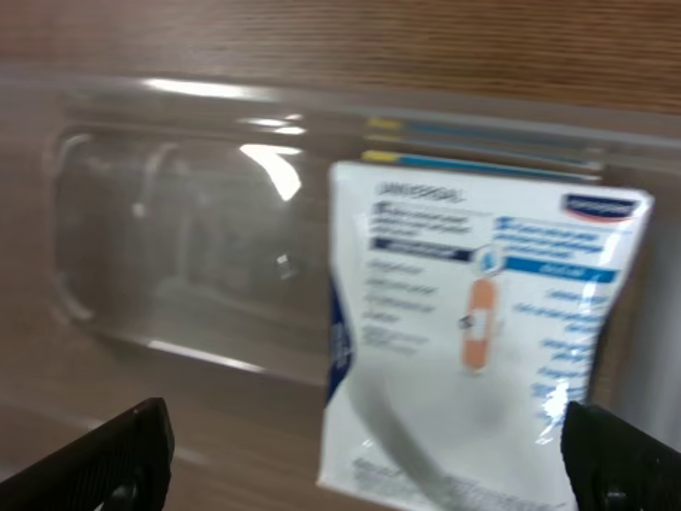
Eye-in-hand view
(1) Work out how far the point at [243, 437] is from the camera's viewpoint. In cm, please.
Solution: approximately 24.5 cm
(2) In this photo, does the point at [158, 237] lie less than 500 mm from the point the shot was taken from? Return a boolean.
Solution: true
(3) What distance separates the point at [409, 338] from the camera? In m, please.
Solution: approximately 0.127 m
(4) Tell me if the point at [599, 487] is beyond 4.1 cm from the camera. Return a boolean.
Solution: true
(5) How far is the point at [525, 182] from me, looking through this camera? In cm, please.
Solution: approximately 10.9 cm
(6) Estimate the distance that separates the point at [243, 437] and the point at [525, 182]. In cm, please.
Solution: approximately 20.1 cm
